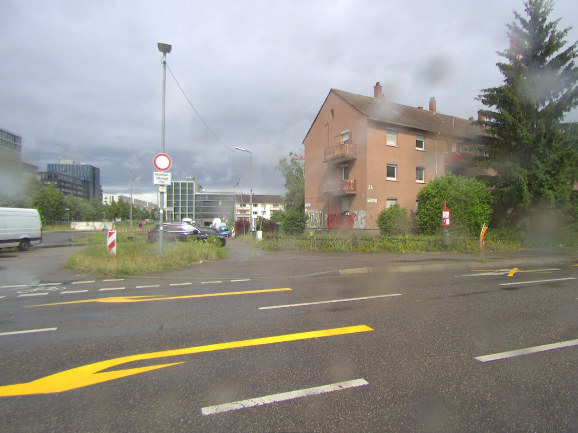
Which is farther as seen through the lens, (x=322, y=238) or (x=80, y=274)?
(x=322, y=238)

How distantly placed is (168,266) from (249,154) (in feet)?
61.7

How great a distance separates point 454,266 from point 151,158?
10682mm

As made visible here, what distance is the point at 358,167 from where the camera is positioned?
28644 mm

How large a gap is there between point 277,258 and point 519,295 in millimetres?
7488

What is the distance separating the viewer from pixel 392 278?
865 cm

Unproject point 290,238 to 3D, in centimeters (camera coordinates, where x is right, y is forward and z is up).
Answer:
(12, 1950, -117)

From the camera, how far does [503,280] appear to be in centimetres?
837

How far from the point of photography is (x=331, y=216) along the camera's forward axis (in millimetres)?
31946

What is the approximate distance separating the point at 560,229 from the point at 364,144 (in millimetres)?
14638

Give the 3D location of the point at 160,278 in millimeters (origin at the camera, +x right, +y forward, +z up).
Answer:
(-4218, 11774, -1963)

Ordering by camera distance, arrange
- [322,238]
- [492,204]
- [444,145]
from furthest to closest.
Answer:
[444,145], [492,204], [322,238]

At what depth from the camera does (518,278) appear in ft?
28.9

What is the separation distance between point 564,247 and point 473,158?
1402cm

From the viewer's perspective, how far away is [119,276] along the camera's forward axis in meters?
10.4

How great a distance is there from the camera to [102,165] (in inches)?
453

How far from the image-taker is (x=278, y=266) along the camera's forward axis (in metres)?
10.9

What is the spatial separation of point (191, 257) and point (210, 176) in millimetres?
2823

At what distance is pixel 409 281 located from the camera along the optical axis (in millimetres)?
8537

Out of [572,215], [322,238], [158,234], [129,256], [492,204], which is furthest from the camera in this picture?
[492,204]

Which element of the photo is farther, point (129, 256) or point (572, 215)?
point (572, 215)

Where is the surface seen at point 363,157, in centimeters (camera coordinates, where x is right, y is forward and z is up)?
(594, 2814, 445)
